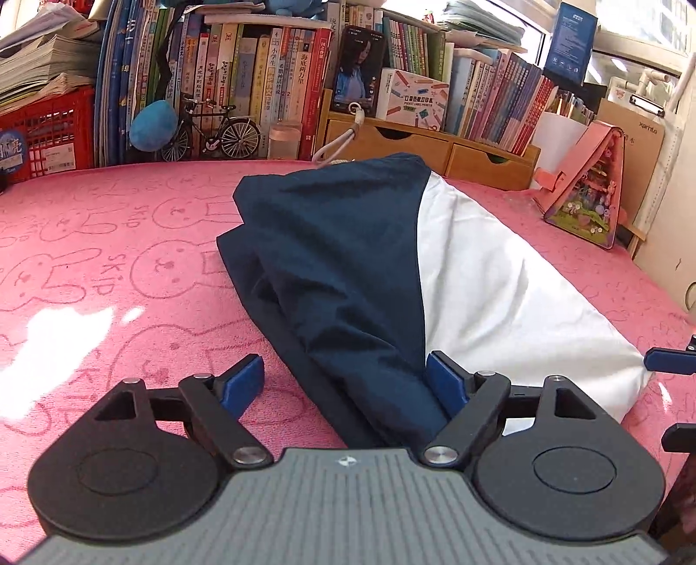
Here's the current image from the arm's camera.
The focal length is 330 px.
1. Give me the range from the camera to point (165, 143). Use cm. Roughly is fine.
That's 39 cm.
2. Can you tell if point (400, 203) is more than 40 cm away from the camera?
no
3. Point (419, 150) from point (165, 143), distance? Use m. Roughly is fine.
Best guess: 0.42 m.
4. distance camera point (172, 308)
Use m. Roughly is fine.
It's about 0.18 m away.
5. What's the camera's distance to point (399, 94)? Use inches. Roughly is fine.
It's about 18 in away.
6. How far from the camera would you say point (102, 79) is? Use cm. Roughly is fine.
Estimated at 29 cm.
